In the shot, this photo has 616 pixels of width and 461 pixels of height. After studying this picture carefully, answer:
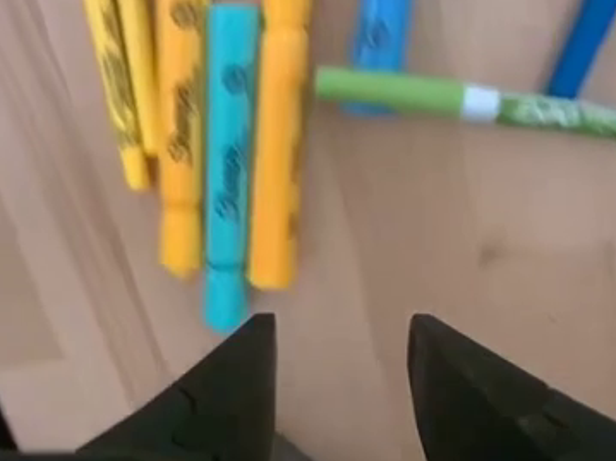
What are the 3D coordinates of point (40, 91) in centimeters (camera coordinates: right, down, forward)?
(-11.0, -5.7, 22.6)

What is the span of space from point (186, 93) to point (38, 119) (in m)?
0.07

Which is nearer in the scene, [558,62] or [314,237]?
[558,62]

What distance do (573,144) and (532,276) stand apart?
0.173 ft

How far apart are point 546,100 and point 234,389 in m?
0.16

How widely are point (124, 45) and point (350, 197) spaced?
0.10m

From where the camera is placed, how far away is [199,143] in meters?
0.21

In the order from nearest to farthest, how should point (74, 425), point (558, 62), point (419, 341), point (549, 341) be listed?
point (419, 341) < point (558, 62) < point (549, 341) < point (74, 425)

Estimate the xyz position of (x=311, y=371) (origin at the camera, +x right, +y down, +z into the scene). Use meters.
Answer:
(0.001, 0.062, 0.244)

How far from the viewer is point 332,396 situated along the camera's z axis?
24.6 cm

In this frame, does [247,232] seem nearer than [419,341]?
No

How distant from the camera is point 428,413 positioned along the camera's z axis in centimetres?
9.3

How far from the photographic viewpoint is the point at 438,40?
201mm

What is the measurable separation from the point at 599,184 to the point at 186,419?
0.636ft

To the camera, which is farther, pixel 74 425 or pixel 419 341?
pixel 74 425

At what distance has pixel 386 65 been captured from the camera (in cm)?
19.0

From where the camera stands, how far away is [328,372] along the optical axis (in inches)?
9.57

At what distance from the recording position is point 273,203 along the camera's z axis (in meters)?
0.21

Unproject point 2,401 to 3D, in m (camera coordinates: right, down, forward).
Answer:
(-0.154, 0.087, 0.271)

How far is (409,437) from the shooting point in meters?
0.25

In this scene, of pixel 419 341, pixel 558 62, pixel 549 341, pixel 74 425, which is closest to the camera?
pixel 419 341

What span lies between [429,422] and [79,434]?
233 mm

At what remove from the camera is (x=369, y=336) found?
0.24 m
